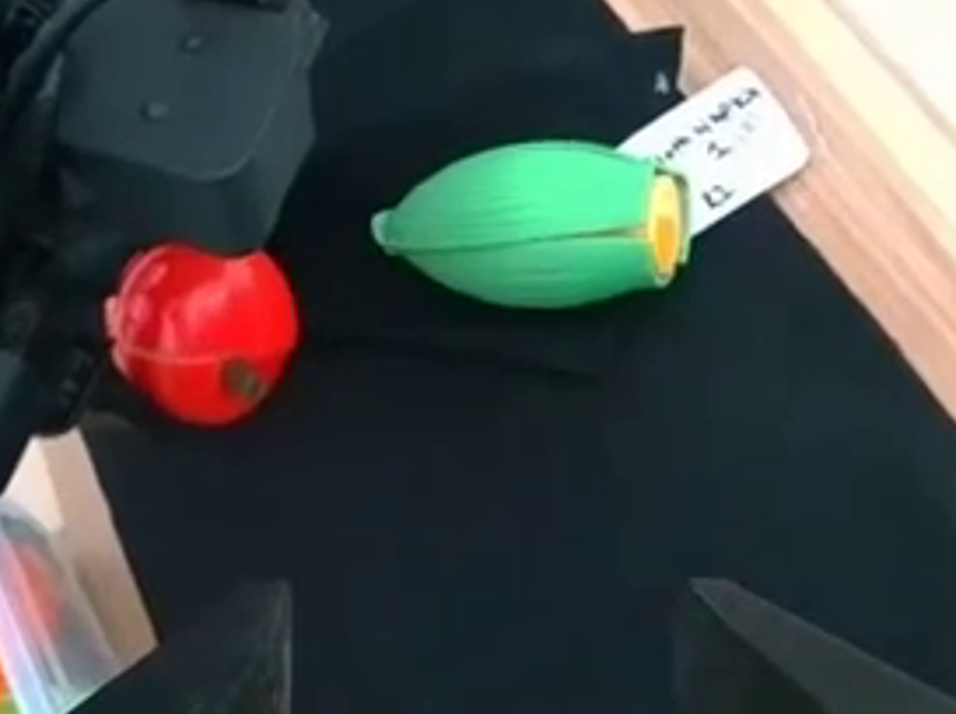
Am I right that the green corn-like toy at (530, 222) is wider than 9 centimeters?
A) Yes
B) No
B
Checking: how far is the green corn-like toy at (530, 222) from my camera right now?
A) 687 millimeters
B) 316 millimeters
B
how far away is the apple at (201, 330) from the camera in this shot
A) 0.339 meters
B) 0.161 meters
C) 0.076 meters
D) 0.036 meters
A
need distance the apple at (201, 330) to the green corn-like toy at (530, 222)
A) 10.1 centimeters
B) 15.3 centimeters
A
